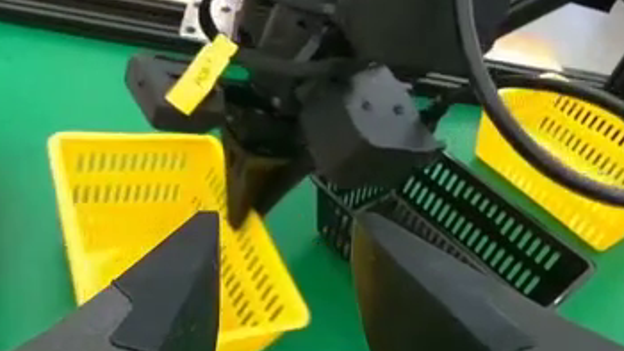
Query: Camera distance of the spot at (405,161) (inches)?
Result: 10.6 in.
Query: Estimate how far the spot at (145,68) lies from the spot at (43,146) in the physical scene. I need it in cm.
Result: 20.4 cm.
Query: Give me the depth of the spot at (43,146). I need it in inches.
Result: 16.5 in.
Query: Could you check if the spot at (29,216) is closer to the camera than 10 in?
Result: No.
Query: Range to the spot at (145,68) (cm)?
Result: 26.1 cm.
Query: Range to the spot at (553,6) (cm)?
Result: 54.1 cm.
